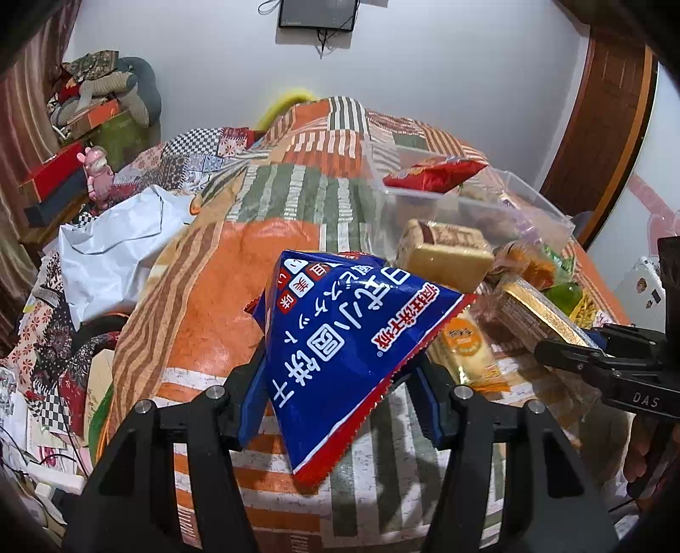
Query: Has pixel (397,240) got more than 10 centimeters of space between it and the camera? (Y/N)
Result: Y
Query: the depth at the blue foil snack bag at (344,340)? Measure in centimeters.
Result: 8.6 centimeters
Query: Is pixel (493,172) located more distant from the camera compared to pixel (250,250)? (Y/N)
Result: Y
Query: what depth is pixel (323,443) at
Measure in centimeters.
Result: 7.4 centimeters
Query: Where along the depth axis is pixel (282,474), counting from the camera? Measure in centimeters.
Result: 11.1 centimeters
